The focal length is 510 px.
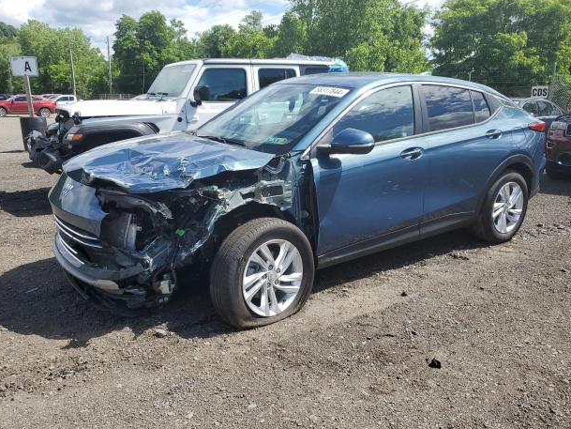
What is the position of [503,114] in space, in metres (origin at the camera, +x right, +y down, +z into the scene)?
(2.27, -1.04, 5.28)

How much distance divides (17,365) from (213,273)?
1.29 metres

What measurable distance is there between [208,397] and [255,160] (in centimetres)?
158

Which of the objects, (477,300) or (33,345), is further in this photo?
(477,300)

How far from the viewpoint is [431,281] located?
14.8ft

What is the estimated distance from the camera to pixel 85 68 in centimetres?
7104

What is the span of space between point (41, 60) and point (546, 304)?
275 ft

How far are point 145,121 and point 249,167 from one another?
4303 mm

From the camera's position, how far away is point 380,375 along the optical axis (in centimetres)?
305

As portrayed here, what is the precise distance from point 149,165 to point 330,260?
5.05ft

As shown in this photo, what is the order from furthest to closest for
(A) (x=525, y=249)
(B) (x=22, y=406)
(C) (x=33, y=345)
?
(A) (x=525, y=249), (C) (x=33, y=345), (B) (x=22, y=406)

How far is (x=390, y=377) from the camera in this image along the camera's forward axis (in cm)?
302

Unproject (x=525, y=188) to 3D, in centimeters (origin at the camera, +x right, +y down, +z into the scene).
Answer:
(256, -28, 542)

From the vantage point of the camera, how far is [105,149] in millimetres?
4271

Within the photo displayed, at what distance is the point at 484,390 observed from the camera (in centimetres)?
289

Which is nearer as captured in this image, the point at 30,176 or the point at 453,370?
the point at 453,370

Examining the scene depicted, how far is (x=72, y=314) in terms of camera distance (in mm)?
3813

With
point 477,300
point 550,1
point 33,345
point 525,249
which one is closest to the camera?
point 33,345

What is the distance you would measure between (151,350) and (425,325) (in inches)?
75.1

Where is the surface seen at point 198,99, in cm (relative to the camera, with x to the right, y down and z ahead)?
(-127, -168, 744)

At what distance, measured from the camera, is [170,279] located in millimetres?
3382

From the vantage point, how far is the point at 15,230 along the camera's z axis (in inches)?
234

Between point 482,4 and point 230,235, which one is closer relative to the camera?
point 230,235
